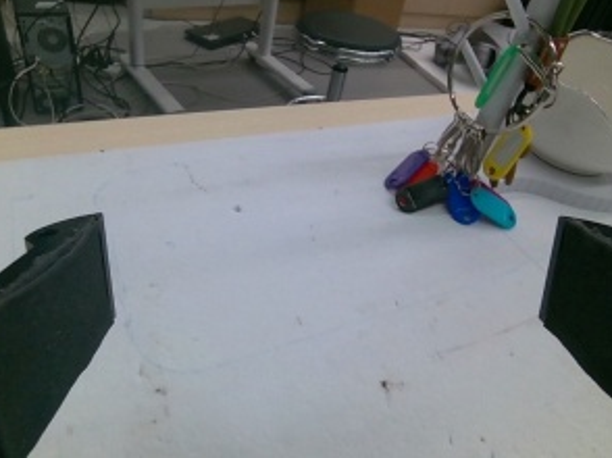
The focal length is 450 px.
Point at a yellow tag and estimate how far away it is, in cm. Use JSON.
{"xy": [508, 148], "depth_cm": 33.4}
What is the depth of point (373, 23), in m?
1.369
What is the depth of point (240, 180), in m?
0.357
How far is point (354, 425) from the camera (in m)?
0.219
